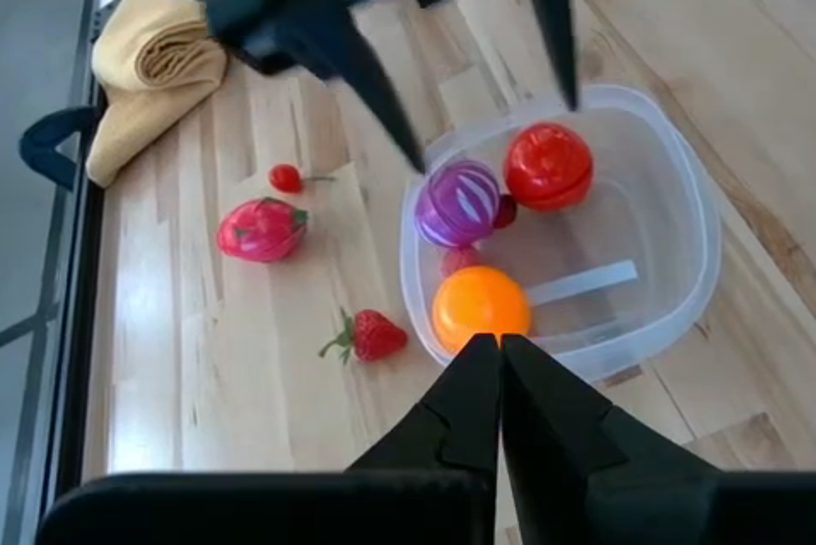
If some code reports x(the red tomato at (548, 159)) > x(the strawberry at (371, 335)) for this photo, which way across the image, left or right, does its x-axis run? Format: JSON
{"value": "right"}
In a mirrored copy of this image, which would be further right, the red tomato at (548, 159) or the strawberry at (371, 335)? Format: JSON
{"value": "the strawberry"}
